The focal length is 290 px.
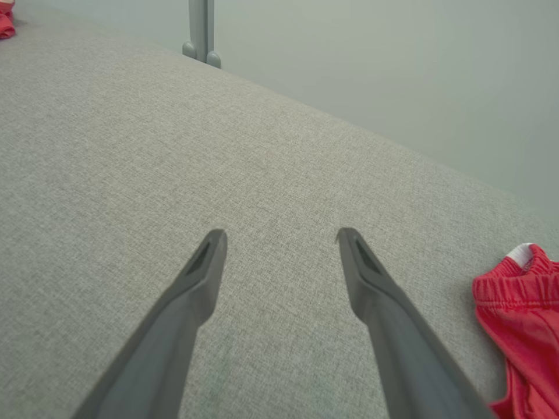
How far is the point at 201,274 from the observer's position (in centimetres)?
8.1

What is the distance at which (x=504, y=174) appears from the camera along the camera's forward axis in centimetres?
53.5

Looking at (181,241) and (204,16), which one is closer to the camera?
(181,241)

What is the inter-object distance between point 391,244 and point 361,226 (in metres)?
0.02

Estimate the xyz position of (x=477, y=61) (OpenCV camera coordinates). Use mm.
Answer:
(317, -237, 456)

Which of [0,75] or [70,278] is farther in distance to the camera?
[0,75]

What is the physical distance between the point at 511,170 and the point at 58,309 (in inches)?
26.51

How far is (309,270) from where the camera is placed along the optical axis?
0.18 m

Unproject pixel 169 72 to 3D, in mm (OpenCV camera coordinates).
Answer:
(-124, -154, 317)

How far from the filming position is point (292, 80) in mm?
636

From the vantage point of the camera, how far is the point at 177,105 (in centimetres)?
27.3

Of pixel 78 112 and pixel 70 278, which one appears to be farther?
pixel 78 112

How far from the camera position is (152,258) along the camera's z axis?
0.538 feet

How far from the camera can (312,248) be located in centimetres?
19.0

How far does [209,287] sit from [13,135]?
234 mm

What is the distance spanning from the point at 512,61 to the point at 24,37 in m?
0.68

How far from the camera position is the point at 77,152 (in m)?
0.20
